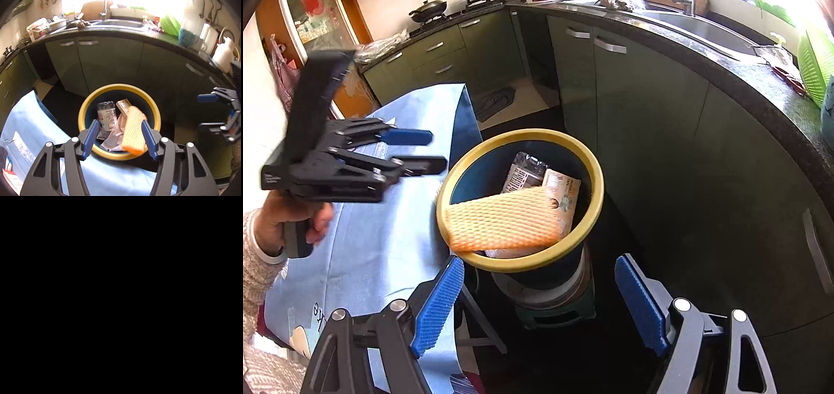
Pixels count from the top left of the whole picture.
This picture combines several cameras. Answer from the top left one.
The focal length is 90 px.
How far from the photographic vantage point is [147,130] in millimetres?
92

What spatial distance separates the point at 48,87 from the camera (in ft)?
3.687

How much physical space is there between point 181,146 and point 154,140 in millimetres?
30

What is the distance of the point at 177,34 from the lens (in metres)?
0.371

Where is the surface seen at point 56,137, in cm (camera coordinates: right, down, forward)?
(-14.6, 8.9, 16.6)

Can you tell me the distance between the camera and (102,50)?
0.461m

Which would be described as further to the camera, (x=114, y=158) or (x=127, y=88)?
(x=127, y=88)

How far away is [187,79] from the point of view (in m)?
0.415

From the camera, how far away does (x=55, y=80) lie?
92.3 cm

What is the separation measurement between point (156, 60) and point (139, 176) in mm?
469

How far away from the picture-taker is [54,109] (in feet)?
3.024

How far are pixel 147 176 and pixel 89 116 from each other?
0.778ft

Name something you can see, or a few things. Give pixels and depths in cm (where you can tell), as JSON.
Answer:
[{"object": "sink", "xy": [117, 22], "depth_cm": 61.7}, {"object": "small carton", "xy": [123, 107], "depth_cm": 29.9}, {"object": "light blue cloth", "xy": [30, 120]}, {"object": "orange foam net sleeve", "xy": [134, 129]}, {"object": "crushed plastic bottle", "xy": [107, 114], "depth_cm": 27.7}, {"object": "green basket", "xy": [170, 25]}]

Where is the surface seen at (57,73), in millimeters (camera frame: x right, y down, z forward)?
(-657, -265, 798)

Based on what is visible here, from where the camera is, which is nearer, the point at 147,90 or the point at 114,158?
the point at 114,158

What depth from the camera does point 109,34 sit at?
37.3cm

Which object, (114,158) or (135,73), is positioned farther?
(135,73)

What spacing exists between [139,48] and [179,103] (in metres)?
0.494
